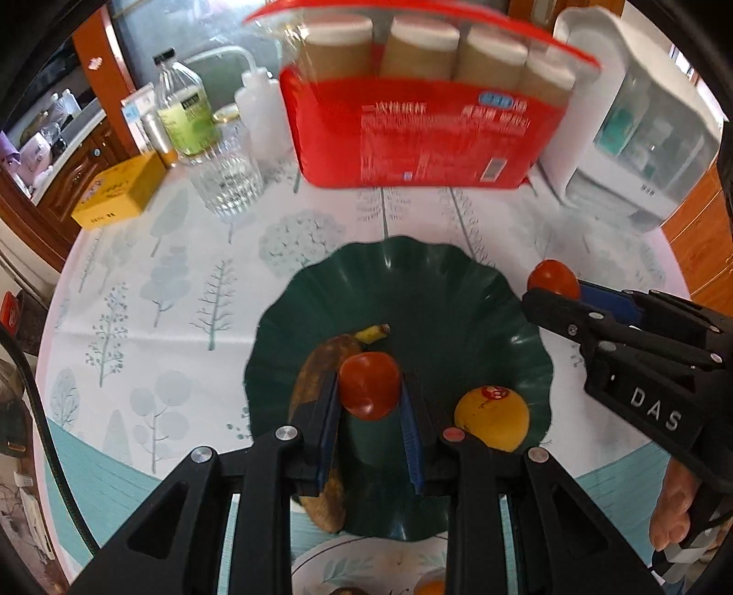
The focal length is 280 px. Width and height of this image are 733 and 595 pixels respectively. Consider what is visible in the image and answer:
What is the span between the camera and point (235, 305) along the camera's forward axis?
0.244m

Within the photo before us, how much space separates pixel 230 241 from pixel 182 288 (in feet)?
0.239

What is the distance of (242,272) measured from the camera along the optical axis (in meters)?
0.258

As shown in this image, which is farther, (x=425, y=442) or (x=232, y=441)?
(x=232, y=441)

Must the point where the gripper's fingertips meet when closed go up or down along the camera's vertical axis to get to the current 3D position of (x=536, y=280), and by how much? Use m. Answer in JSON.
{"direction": "up", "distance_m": 0.051}

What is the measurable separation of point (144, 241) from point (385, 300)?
0.320 m

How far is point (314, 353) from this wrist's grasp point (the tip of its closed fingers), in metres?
0.076

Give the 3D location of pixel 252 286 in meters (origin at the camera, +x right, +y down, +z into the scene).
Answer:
(-0.106, -0.023, 0.252)

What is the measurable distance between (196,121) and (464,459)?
44.5cm

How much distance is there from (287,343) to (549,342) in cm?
24.1

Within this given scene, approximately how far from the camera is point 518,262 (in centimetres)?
26.5

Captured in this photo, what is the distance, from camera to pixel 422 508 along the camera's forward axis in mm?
167

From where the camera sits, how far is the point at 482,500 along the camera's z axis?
0.171ft

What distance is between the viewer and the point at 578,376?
8.50 inches

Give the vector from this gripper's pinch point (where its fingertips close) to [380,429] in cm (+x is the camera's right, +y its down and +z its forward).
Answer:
(1.2, 5.5, 6.7)

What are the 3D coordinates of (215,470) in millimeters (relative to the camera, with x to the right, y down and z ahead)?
(-43, 46, 63)

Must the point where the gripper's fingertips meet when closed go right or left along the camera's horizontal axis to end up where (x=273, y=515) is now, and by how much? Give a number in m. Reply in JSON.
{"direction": "left", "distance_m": 0.021}

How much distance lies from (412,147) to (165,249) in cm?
30.1

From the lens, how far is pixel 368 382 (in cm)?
11.1

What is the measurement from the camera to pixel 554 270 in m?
0.126

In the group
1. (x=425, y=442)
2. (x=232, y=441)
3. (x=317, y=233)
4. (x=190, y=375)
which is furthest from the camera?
(x=317, y=233)

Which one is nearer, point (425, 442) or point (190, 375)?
point (425, 442)

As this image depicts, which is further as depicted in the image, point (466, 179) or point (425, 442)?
point (466, 179)

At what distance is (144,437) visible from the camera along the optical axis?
0.189 meters

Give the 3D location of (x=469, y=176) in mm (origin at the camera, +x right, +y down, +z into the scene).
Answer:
(121, -155, 283)

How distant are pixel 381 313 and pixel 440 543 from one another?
0.205 metres

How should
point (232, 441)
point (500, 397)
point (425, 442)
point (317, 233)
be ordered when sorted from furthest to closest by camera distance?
point (317, 233)
point (232, 441)
point (500, 397)
point (425, 442)
